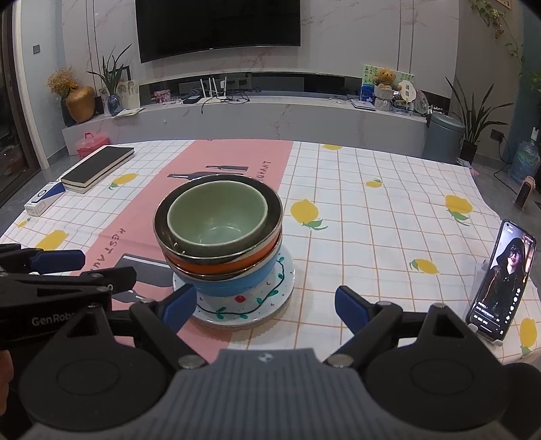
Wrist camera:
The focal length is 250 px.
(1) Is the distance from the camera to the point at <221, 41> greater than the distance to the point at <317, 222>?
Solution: yes
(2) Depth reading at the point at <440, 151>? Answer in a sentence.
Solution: The point at <440, 151> sits about 1.24 meters away.
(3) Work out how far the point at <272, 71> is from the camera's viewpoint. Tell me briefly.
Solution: Estimated at 1.55 meters.
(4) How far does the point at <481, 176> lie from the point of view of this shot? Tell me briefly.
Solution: Looks like 1.40 meters.
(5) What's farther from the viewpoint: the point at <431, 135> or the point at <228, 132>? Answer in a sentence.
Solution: The farther one is the point at <228, 132>.
